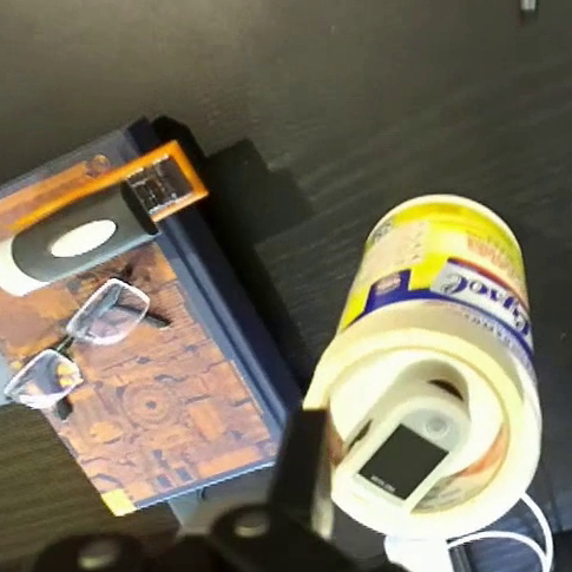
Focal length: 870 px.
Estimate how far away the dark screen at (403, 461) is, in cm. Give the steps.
Actual span ≈ 3.0 cm
Endpoints: (380, 488), (424, 438)
Span in the image = sqrt((424 - 380)^2 + (488 - 438)^2) = 67 px
Distance = focal length * actual span / span in the image = 870 * 3.0 / 67 = 39.0 cm
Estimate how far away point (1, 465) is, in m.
1.635
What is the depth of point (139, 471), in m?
0.611
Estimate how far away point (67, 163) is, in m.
0.504
